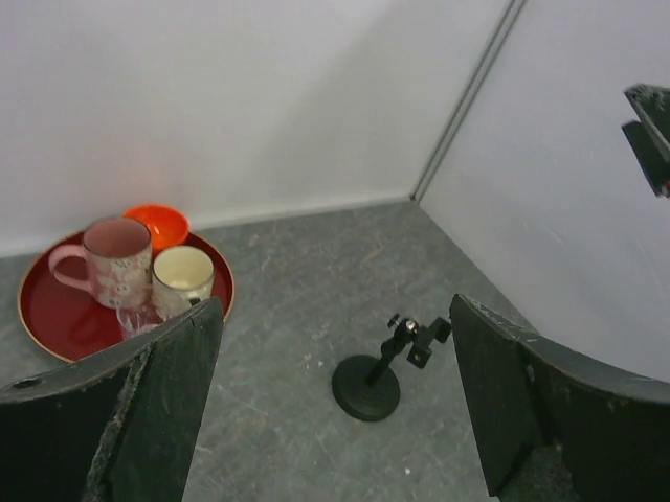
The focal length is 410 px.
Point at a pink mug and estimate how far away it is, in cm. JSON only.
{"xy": [115, 248], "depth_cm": 56.2}
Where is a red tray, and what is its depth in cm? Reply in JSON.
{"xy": [64, 319], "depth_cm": 58.9}
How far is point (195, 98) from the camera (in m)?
0.658
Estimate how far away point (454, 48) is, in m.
0.863
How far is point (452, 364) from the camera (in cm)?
75.0
